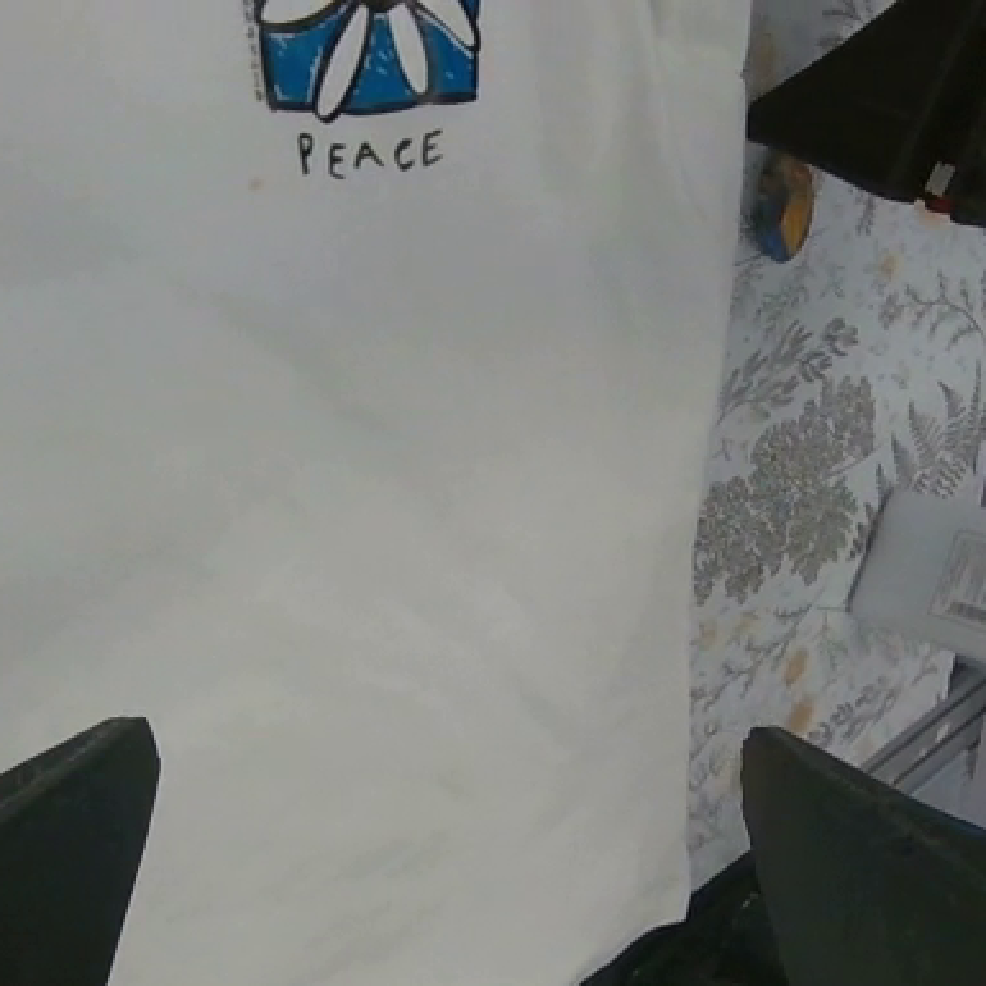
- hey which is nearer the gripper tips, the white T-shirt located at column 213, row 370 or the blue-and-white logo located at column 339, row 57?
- The white T-shirt
